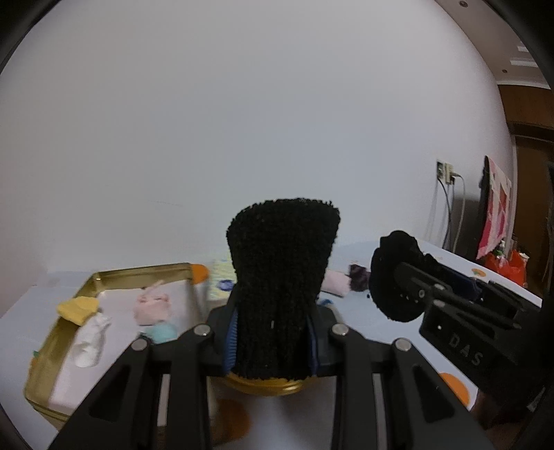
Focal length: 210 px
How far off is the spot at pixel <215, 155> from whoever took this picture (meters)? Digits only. 0.411
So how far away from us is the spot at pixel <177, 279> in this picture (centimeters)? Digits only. 34.7
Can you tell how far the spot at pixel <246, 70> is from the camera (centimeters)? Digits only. 36.2
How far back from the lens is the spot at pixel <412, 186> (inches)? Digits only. 23.9
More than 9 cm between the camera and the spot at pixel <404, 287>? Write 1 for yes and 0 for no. 1
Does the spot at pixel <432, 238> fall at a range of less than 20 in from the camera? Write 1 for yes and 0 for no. 0
